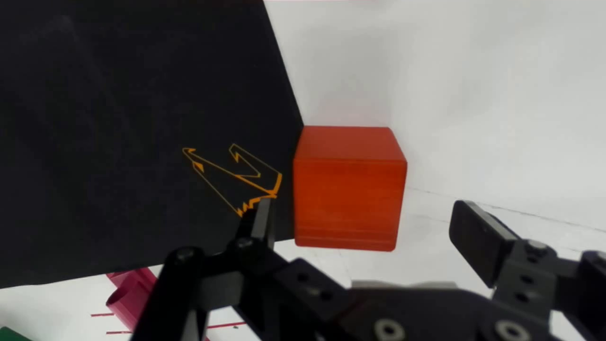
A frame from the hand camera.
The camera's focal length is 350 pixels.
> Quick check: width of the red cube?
About 51 mm.
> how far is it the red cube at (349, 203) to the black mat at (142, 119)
About 144 mm.
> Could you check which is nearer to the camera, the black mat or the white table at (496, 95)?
The white table.
